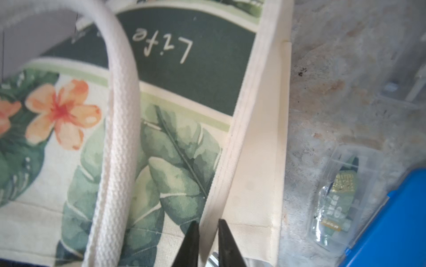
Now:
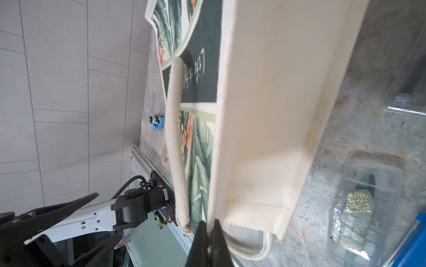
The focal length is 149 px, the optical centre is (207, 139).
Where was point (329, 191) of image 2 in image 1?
[314, 173]
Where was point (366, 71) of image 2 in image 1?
[361, 59]
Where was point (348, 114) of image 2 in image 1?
[340, 100]
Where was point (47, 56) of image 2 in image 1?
out of view
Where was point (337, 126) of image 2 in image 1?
[329, 111]
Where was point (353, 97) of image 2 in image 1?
[347, 83]
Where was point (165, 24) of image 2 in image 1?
out of view
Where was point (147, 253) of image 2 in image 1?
hidden
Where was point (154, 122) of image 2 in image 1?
hidden
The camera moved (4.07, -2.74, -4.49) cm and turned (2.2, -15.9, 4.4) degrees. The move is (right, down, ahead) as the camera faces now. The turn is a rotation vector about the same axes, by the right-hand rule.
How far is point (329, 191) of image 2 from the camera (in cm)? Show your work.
Match in image 1: (314, 173)
Lens distortion: small
Corrected for the turn = (314, 173) rotated by (-2.2, 15.9, -4.4) degrees = (400, 178)
Disparity in x = 400 − 329 = 71 px
Pixels from centre = 400 − 207 = 193 px
Depth = (focal length × move right − pixels from centre × move ahead) ÷ disparity = (149 × 4.07 − 193 × (-4.49)) ÷ 71 = (606.43 − (-866.57)) ÷ 71 = 1473 ÷ 71 = 20.7 cm
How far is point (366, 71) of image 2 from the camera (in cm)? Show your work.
Match in image 1: (361, 59)
Lens distortion: small, but non-square pixels can throw off triangulation
Estimated depth ≈ 17.4 cm
